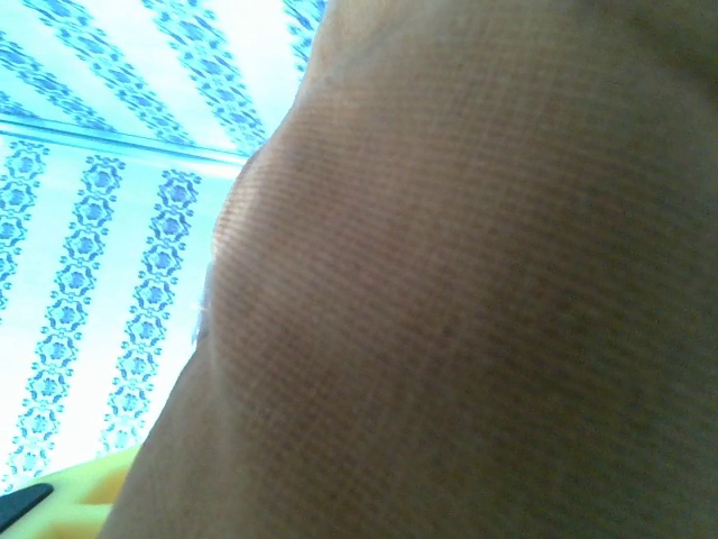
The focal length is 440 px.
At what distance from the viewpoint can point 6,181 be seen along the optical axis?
75.6 cm

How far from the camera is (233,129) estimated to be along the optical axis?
0.65m

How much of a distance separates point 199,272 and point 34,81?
350 mm

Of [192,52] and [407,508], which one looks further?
[192,52]

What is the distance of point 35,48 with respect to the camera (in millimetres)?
521

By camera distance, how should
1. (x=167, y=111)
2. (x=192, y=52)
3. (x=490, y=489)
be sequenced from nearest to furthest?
(x=490, y=489)
(x=192, y=52)
(x=167, y=111)

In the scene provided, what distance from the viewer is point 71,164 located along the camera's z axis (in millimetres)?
763

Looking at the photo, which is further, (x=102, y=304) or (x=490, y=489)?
(x=102, y=304)

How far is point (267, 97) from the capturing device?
53.5 centimetres

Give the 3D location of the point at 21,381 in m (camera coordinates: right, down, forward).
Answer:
(-0.554, 0.175, 0.717)

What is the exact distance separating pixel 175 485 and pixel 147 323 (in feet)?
2.47

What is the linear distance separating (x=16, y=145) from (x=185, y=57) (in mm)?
497

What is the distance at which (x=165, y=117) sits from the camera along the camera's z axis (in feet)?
2.12

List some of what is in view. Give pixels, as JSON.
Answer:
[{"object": "brown fabric", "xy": [471, 292]}]

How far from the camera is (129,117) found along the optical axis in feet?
2.20

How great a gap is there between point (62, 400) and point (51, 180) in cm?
37.6

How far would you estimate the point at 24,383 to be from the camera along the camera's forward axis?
0.72 meters

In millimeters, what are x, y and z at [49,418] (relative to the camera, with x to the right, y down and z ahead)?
(-505, 235, 713)
